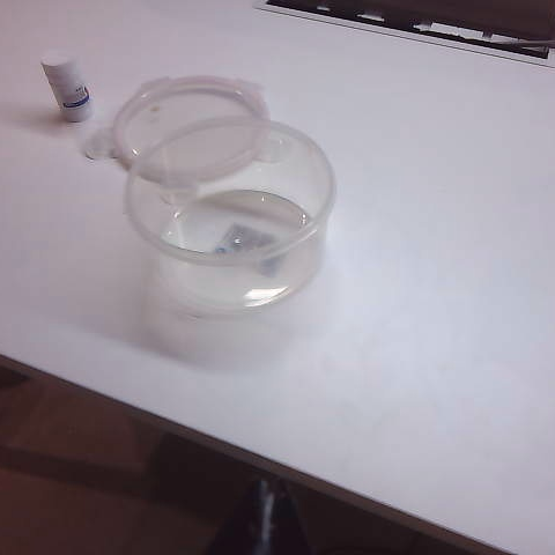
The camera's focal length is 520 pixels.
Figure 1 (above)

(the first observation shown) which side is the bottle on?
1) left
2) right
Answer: 1) left
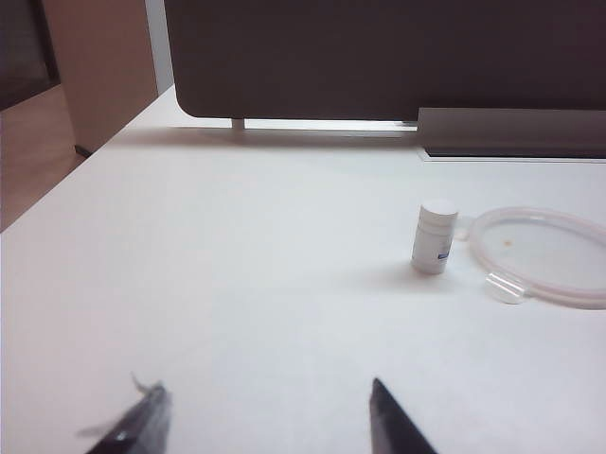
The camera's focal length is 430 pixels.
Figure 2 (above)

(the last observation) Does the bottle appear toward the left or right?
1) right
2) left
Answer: 1) right
